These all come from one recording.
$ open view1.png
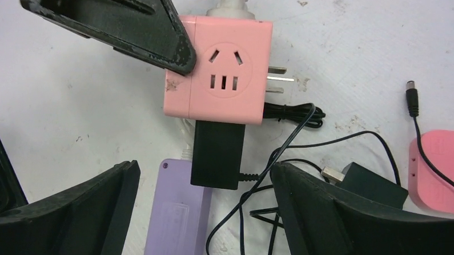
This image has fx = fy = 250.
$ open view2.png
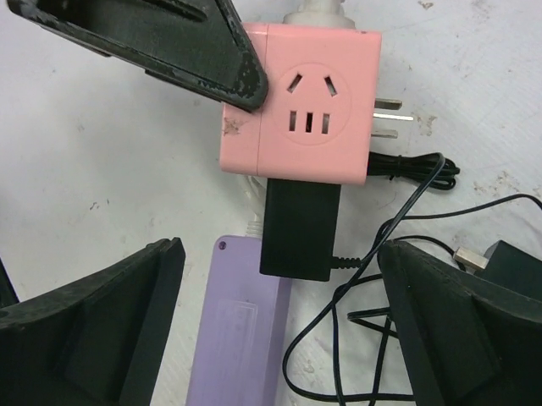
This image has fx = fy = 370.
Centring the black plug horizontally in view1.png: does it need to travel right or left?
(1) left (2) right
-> 1
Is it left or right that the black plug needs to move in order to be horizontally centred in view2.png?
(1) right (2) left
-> 2
